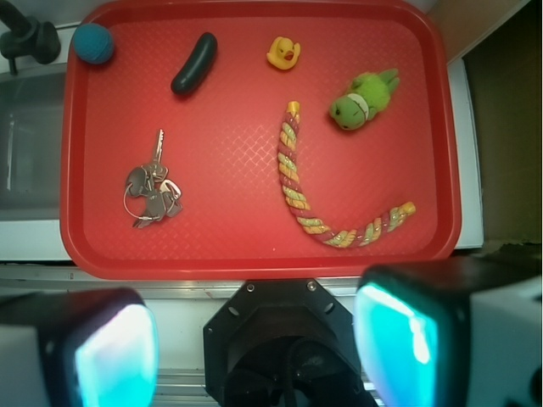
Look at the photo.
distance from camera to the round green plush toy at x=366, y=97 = 26.5 centimetres.
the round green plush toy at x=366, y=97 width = 4.0 centimetres.
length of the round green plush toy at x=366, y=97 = 8.1 centimetres.
